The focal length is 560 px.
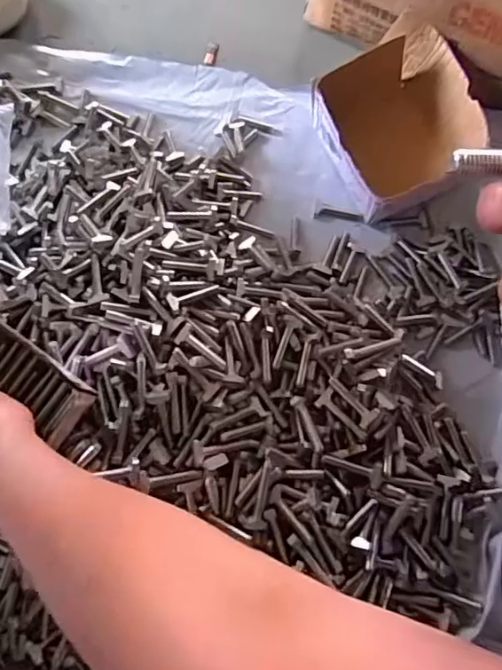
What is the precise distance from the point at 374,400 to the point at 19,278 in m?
0.37

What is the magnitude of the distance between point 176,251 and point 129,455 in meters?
0.20

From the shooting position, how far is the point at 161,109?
2.220 ft

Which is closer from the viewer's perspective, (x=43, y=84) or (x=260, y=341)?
(x=260, y=341)

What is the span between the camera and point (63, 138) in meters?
0.67

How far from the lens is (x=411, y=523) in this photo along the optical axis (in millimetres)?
521

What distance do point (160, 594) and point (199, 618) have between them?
0.03 m

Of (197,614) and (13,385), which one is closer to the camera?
(197,614)

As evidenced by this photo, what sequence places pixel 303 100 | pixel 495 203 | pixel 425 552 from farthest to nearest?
pixel 303 100 > pixel 425 552 > pixel 495 203

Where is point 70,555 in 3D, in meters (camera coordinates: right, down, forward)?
(-0.084, 0.098, 0.281)

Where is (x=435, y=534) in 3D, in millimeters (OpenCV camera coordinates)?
(168, 171, 533)

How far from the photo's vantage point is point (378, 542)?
1.644ft

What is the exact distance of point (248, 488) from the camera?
519mm

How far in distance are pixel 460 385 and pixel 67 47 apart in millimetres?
658

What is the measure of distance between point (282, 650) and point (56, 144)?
628 millimetres

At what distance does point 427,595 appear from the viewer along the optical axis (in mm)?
529

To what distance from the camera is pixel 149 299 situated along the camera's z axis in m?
0.53

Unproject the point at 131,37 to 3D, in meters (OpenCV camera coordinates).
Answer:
(-0.173, -0.441, 0.756)

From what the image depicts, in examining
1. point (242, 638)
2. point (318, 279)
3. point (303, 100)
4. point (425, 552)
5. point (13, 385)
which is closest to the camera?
point (242, 638)

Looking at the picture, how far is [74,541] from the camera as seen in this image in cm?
28.7

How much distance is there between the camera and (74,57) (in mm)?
700

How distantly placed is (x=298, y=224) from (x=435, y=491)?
0.31 metres

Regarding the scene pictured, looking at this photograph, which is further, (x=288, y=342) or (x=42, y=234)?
(x=42, y=234)
